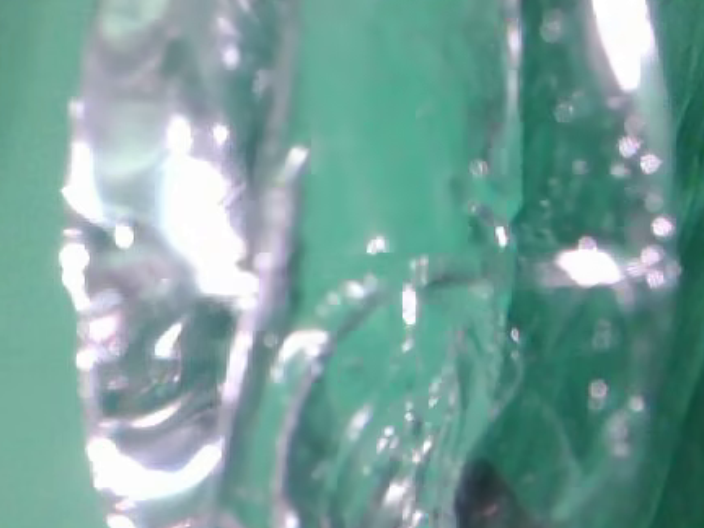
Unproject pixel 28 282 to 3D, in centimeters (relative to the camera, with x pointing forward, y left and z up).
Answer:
(21.2, 8.4, -0.5)

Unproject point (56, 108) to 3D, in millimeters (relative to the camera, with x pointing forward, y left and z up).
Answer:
(207, 75, 40)

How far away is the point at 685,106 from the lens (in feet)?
1.275

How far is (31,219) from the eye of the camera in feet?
0.683

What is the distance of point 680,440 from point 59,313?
0.295m

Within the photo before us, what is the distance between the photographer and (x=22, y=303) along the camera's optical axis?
211 millimetres

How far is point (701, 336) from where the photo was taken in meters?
0.382

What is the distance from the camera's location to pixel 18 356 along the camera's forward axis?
214mm

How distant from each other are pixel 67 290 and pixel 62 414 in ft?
0.123

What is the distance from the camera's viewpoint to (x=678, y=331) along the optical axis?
38.5 centimetres

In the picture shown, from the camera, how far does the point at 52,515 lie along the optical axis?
0.241m

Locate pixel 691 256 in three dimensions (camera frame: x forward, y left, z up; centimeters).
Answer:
(38.5, -16.4, 0.4)

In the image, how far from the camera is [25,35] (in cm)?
19.4

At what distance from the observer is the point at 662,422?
15.19 inches
